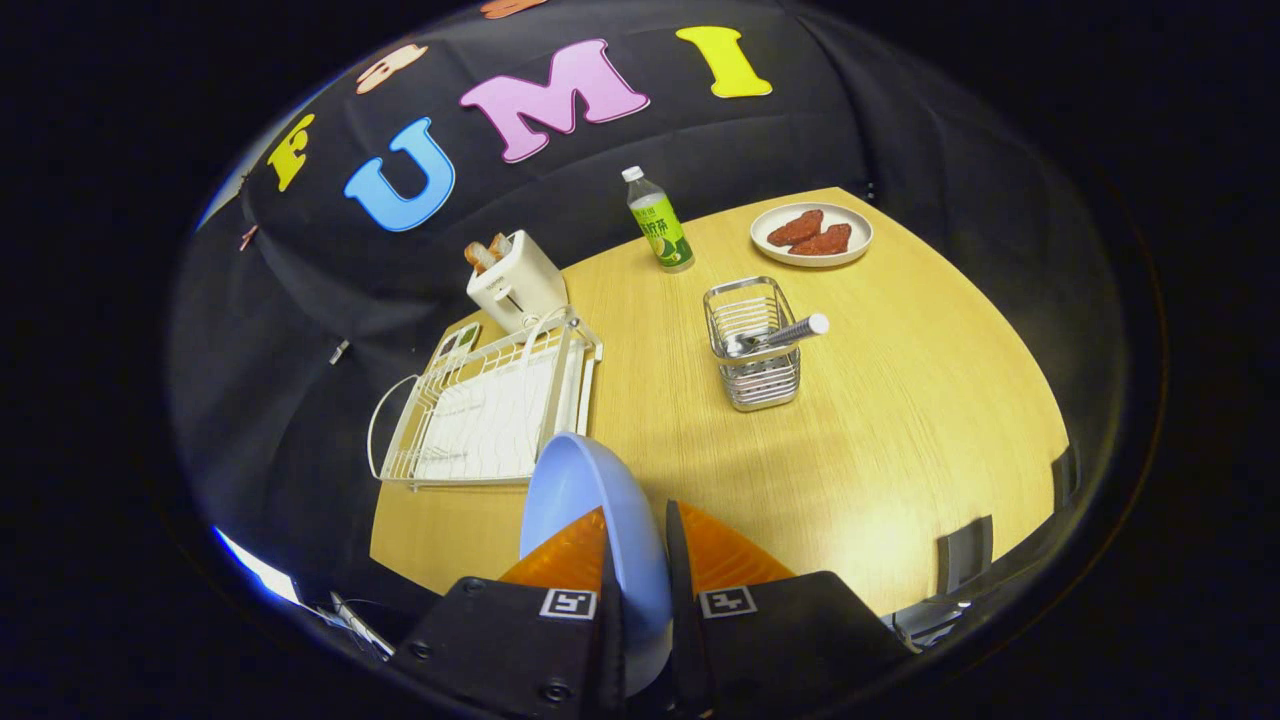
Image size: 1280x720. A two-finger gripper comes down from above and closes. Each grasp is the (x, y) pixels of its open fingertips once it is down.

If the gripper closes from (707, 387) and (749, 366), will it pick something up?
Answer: No

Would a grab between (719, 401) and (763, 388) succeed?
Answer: No

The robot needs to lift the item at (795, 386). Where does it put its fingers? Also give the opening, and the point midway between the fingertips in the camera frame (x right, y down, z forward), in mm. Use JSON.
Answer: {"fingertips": [[693, 358], [744, 336]], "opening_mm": 55, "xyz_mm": [67, -28, 306]}

